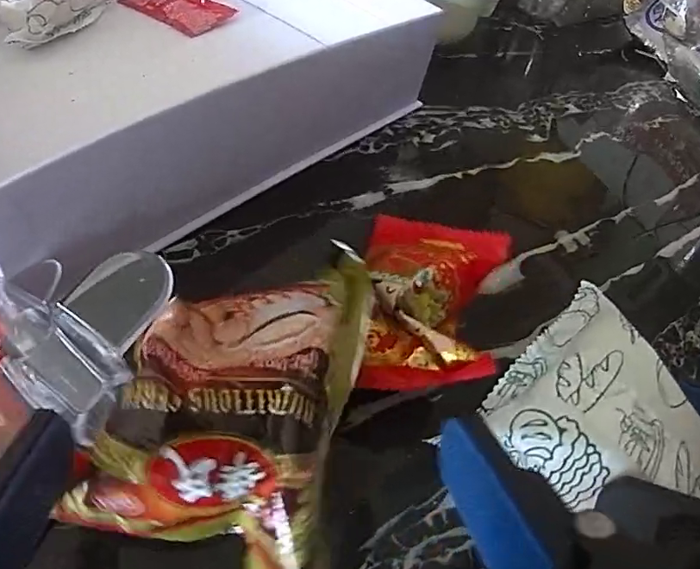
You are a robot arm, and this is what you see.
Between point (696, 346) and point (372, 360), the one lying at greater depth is point (696, 346).
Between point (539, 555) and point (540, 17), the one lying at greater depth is point (540, 17).
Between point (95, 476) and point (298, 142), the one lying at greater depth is point (298, 142).
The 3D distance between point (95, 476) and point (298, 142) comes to 15.4 centimeters.
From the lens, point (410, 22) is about 21.4 centimeters away.
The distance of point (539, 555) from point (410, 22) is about 21.1 centimeters.
